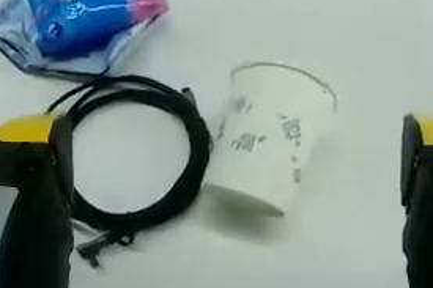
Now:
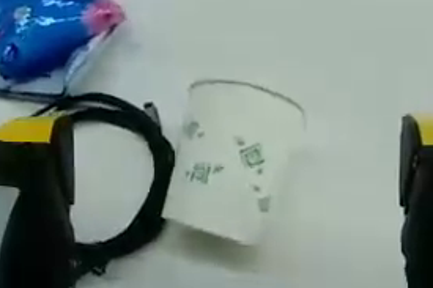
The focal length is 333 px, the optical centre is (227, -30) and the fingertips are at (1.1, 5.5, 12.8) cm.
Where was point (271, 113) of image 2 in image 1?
[309, 94]
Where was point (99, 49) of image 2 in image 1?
[142, 35]
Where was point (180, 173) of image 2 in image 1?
[227, 143]
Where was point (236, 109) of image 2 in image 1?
[281, 88]
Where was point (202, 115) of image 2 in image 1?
[250, 91]
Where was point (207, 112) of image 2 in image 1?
[254, 89]
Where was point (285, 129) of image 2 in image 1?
[319, 110]
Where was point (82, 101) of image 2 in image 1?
[120, 82]
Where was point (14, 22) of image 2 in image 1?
[60, 3]
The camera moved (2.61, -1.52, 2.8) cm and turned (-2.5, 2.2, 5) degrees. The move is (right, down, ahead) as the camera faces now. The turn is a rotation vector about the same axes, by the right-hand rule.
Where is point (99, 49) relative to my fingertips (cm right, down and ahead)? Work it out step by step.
Match in image 1: (142, 35)
Lens distortion: too large to triangulate
Depth ~ 30.2 cm
Right of the camera ~ -12.5 cm
Down from the camera ~ 7.7 cm
Offset = (right, down, depth) - fingertips = (-12.5, 7.7, 30.2) - (1.1, 5.5, 12.8) = (-13.6, 2.2, 17.4) cm
Between the fingers? no
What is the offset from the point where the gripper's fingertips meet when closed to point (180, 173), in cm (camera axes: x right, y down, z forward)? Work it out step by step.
Match in image 1: (227, 143)
Lens distortion: too large to triangulate
Depth ~ 14.7 cm
Right of the camera ~ -2.4 cm
Down from the camera ~ 10.5 cm
Offset = (right, down, depth) - fingertips = (-2.4, 10.5, 14.7) - (1.1, 5.5, 12.8) = (-3.5, 5.0, 1.9) cm
Between the fingers? no
